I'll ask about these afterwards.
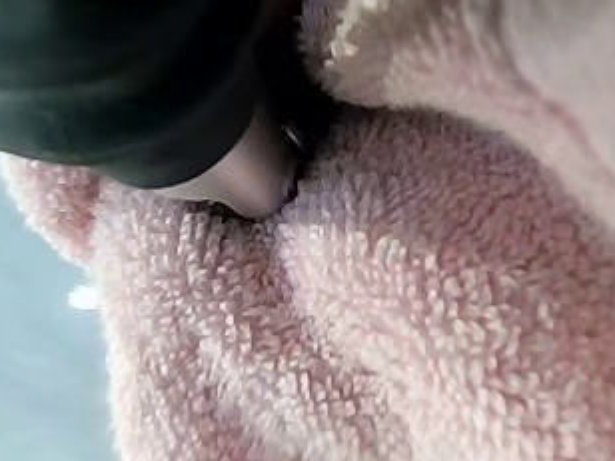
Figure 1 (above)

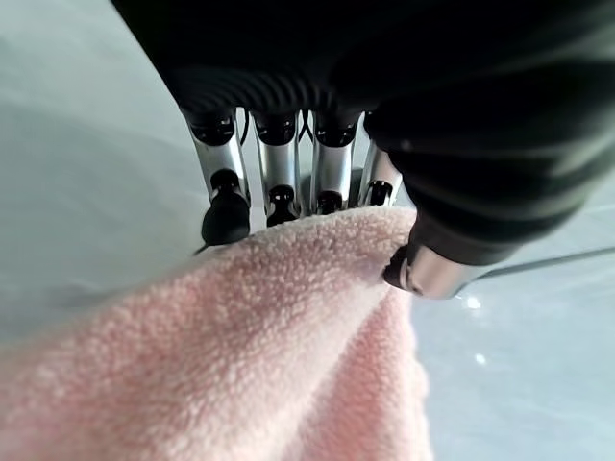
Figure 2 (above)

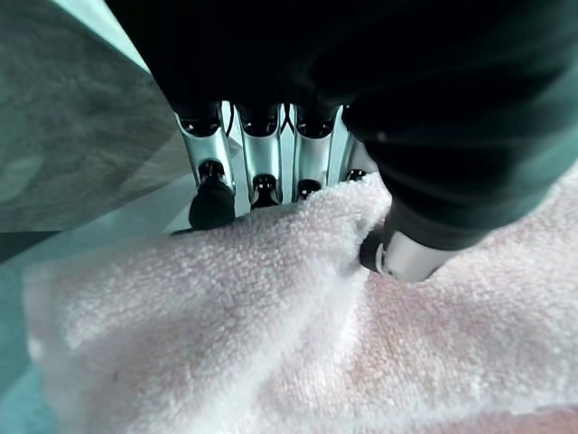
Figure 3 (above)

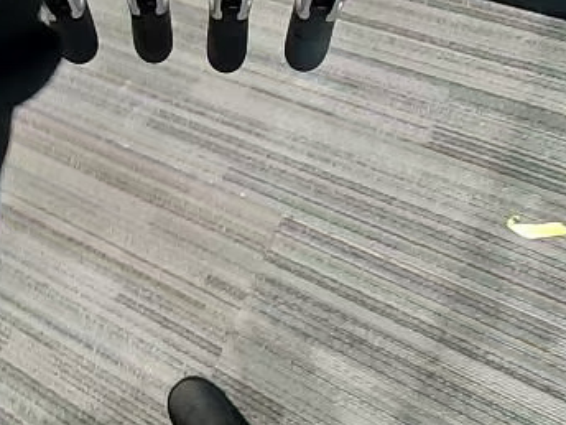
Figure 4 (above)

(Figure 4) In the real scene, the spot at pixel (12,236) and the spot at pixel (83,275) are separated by 12.3 centimeters, point to point.
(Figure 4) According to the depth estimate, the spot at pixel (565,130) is 67.6 centimeters from the camera.
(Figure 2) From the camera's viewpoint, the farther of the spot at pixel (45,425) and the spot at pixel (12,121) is the spot at pixel (12,121).
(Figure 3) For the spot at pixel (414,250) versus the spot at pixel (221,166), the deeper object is the spot at pixel (221,166).
